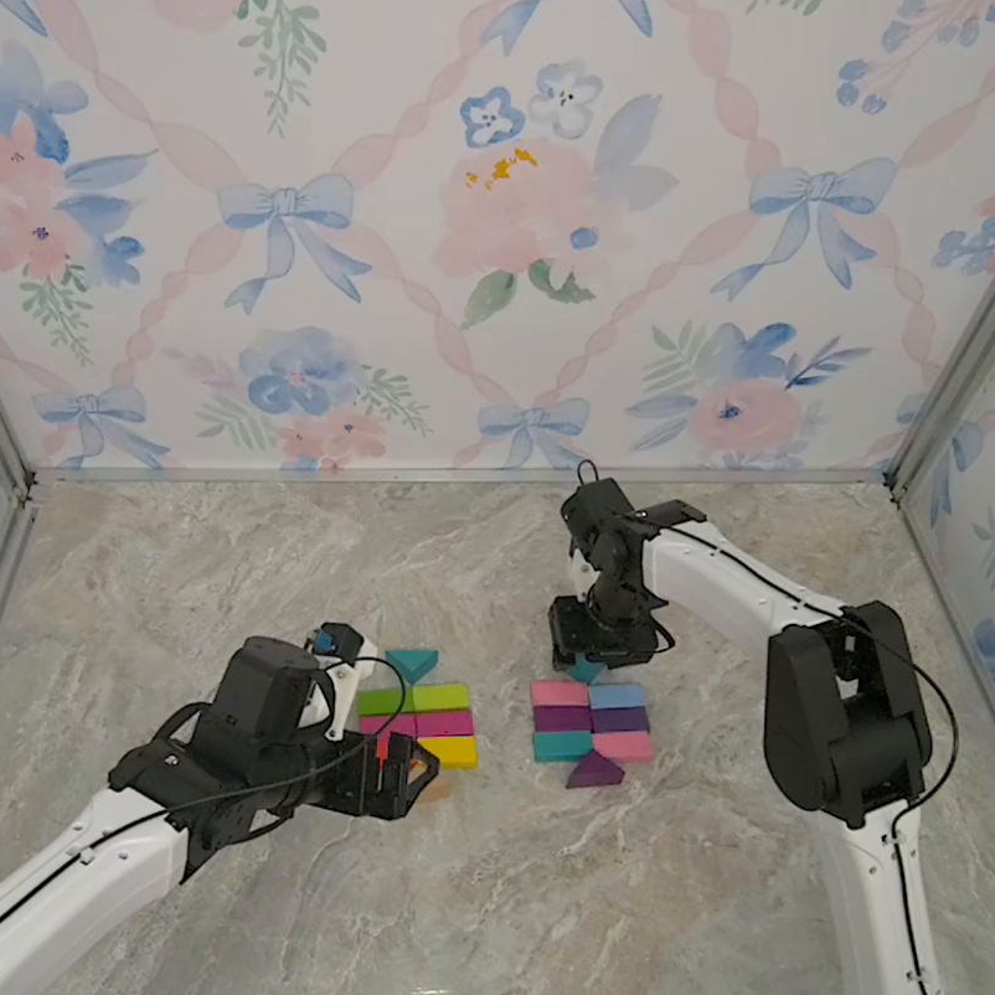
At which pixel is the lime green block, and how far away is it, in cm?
(431, 697), 101.1 cm
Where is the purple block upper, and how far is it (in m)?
(550, 717), 0.998 m
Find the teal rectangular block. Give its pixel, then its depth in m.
(548, 746), 0.987 m
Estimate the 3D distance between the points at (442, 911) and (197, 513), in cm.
59.5
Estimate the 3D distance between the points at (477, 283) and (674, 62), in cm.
29.3
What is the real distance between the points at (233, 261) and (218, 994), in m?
0.75
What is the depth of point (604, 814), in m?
0.94
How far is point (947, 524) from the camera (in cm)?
118.4
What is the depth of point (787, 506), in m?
1.21
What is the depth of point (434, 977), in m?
0.84
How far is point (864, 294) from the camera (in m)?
1.06
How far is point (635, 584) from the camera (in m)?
0.81
